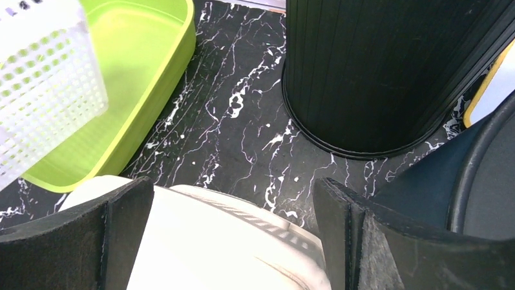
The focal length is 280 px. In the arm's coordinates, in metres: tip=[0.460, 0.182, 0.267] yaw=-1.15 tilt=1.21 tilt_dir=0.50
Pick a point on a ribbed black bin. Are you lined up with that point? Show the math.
Ribbed black bin: pixel (391, 51)
Spot straight below the gripper: (276, 217)
Offset right in the image ≈ 0.103 m
Offset up in the image ≈ 0.092 m
Image right, in the arm's axes = (cos(yaw), sin(yaw)) = (cos(-1.15), sin(-1.15)) = (0.408, -0.913)
Image up, in the arm's axes = (-sin(yaw), cos(yaw)) = (0.913, 0.408)
Move = offset right * image right + offset up * image up = 0.103 * (0.408, -0.913) + 0.092 * (0.913, 0.408) = (0.126, -0.057) m
New position = tip + move = (0.460, 0.182) + (0.126, -0.057) = (0.586, 0.125) m
Distance to move = sqrt(0.126^2 + (-0.057)^2) = 0.138 m
Lined up (within 0.02 m)? 0.138 >= 0.02, so no
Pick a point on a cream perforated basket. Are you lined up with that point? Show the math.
Cream perforated basket: pixel (41, 93)
Spot straight below the gripper: (276, 217)
Offset right in the image ≈ -0.231 m
Offset up in the image ≈ 0.124 m
Image right, in the arm's axes = (cos(yaw), sin(yaw)) = (cos(-1.15), sin(-1.15)) = (0.408, -0.913)
Image up, in the arm's axes = (-sin(yaw), cos(yaw)) = (0.913, 0.408)
Move = offset right * image right + offset up * image up = -0.231 * (0.408, -0.913) + 0.124 * (0.913, 0.408) = (0.019, 0.261) m
New position = tip + move = (0.460, 0.182) + (0.019, 0.261) = (0.479, 0.443) m
Distance to move = sqrt(0.019^2 + 0.261^2) = 0.262 m
Lined up (within 0.02 m)? 0.262 >= 0.02, so no
